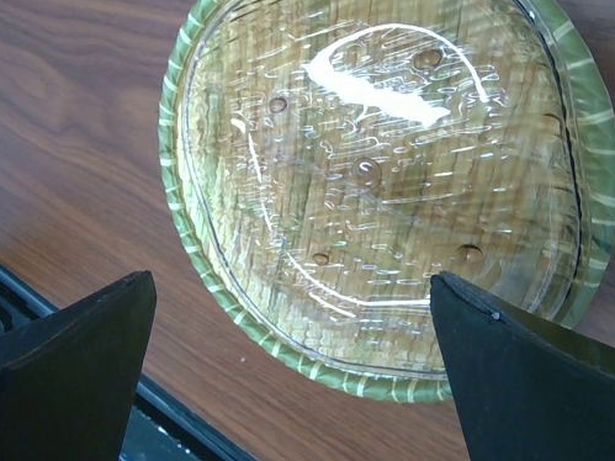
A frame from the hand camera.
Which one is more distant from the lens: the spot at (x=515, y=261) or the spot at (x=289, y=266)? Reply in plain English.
Farther: the spot at (x=289, y=266)

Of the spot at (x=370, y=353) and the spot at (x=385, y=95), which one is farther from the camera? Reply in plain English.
The spot at (x=370, y=353), by depth.

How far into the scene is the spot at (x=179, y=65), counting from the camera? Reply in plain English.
Approximately 196mm.

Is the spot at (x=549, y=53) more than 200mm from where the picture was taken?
No

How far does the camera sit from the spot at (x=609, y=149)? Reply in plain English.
The depth is 128mm.

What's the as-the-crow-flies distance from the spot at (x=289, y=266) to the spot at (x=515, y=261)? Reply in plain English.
Estimated: 94mm.

